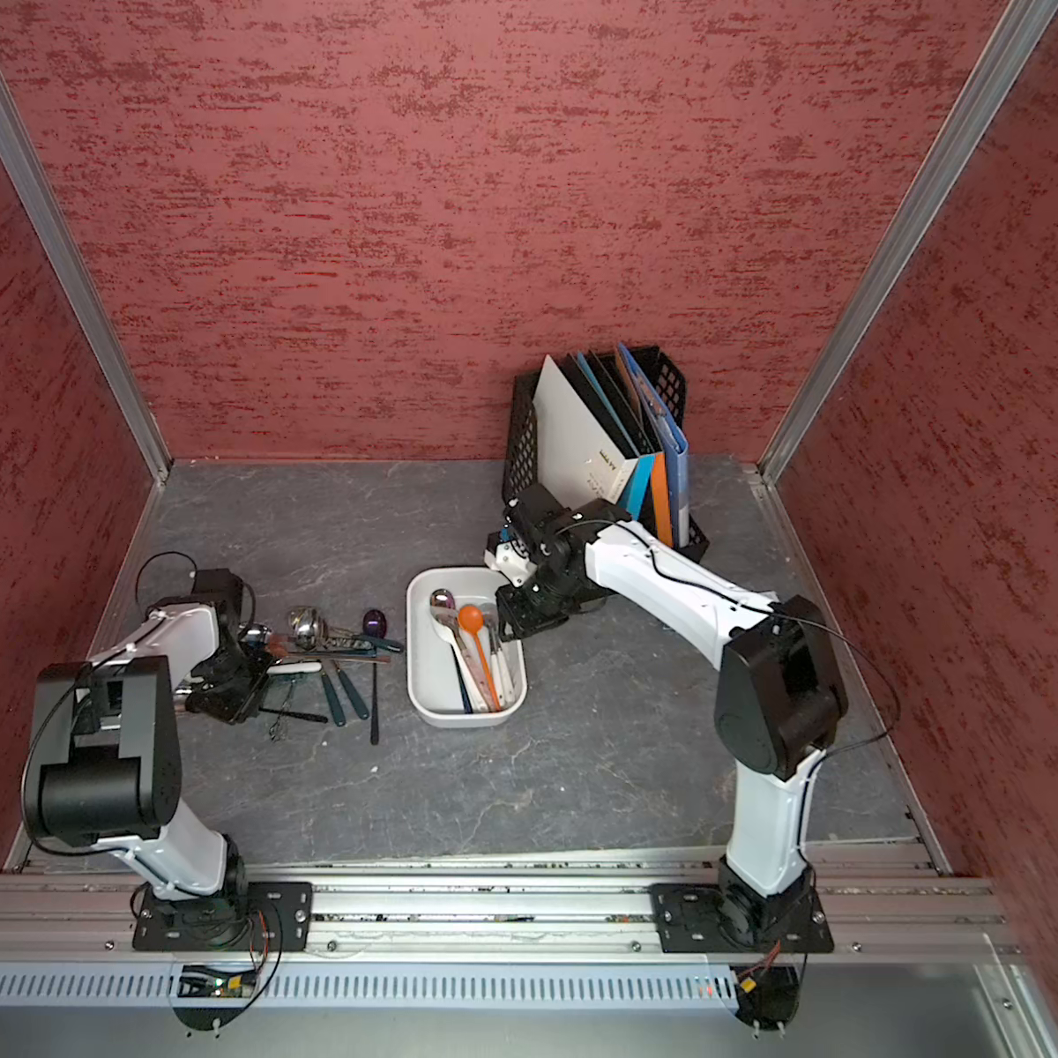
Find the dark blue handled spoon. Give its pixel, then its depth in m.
(442, 600), 1.014 m
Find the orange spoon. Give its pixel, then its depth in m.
(470, 618), 0.995 m
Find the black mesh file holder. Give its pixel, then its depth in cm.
(668, 369), 101.5 cm
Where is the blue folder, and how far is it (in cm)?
(677, 448), 84.5 cm
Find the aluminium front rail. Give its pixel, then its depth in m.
(901, 917), 0.773 m
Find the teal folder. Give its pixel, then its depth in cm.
(637, 466), 82.6 cm
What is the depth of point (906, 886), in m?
0.790
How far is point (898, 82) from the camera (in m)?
0.775
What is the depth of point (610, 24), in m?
0.723
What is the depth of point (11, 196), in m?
0.840
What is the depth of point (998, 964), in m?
0.733
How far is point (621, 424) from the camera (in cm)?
85.8
